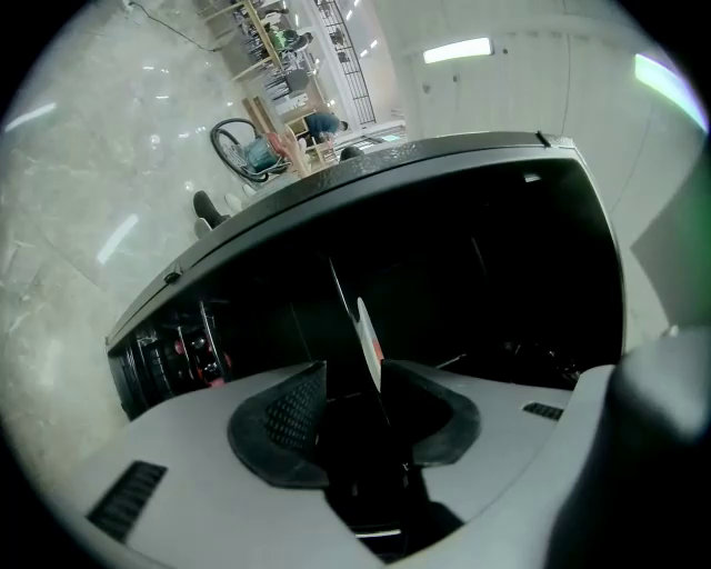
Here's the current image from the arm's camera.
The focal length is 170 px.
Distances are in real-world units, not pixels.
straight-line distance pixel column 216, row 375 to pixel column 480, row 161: 543 millimetres.
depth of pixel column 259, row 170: 1208 millimetres.
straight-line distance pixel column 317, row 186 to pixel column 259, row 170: 1658 millimetres.
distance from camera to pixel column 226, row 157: 886 millimetres.
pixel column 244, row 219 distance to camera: 106 millimetres.
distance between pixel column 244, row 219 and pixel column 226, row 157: 1461 millimetres.
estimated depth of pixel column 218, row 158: 834 millimetres.
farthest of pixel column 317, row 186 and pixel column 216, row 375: Pixel column 216, row 375.
